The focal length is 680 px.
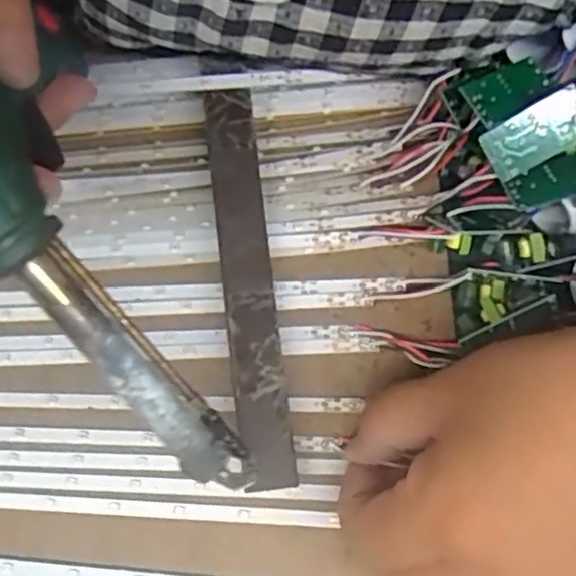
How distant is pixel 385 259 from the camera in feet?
0.961

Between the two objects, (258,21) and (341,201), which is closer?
(258,21)

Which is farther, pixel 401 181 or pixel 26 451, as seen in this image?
pixel 401 181

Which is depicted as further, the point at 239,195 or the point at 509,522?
the point at 239,195

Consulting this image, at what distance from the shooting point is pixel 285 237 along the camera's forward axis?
0.289 meters

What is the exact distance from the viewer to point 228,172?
27.8cm

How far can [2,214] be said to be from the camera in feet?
0.556

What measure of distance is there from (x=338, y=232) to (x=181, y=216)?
0.219 feet

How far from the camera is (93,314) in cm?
18.8

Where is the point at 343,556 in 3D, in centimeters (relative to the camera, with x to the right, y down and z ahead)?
(2.1, 10.2, 26.1)

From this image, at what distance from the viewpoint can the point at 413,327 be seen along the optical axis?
0.286 meters

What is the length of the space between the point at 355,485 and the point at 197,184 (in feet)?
0.459

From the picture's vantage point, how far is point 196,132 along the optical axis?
0.979 ft

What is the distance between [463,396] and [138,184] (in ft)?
0.531

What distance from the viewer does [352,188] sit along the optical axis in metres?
0.294

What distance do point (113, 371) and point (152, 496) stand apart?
9.1cm

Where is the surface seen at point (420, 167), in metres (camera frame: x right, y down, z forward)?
(0.055, -0.051, 0.290)

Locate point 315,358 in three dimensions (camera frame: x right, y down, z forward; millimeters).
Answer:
(11, 29, 280)

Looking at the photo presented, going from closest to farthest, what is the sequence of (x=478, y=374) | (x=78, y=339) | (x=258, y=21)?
(x=78, y=339)
(x=478, y=374)
(x=258, y=21)

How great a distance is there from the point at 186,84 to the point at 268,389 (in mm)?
131

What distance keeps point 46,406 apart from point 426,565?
15.6 centimetres

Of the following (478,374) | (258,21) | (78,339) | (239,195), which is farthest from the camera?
(239,195)

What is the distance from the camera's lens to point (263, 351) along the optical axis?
0.858 ft
